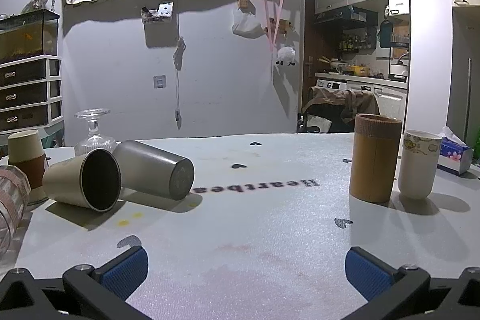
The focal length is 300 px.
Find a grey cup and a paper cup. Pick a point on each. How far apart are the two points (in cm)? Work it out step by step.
Grey cup: at (155, 172), depth ≈ 38.0 cm
Paper cup: at (27, 153), depth ≈ 35.0 cm
Gap across the image ≈ 20.2 cm
Depth gap = 38.0 − 35.0 = 3.0 cm
Distance = √(gap across the image² + depth gap²) = √(20.2² + 3.0²) = 20.4 cm
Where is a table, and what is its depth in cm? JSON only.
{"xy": [267, 227], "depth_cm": 33.9}
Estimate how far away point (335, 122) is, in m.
1.416
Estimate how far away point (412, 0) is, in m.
1.626
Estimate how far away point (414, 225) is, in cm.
33.6
